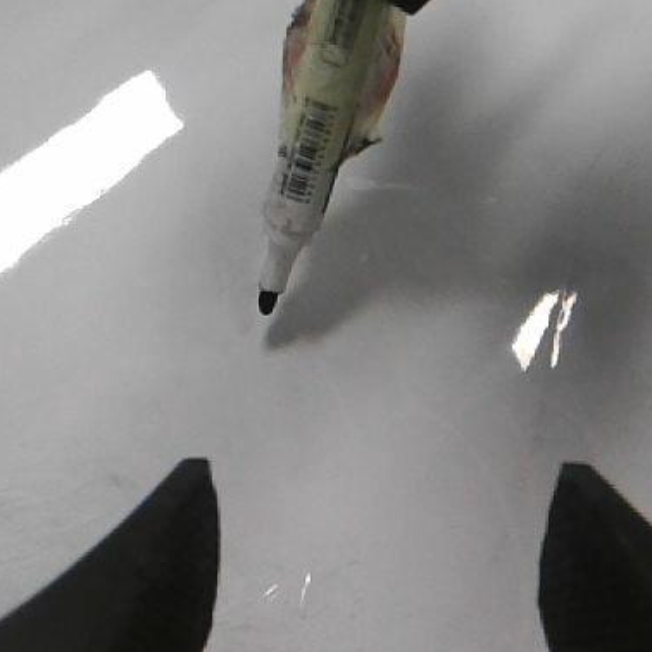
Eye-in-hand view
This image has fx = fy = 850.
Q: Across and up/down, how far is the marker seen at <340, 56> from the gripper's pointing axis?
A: 7mm to the left and 52mm up
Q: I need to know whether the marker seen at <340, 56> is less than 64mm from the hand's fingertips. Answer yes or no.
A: no
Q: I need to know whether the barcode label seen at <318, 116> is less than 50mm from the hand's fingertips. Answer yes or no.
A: no
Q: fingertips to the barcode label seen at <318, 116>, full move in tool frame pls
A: 13mm to the left, 39mm up and 96mm forward
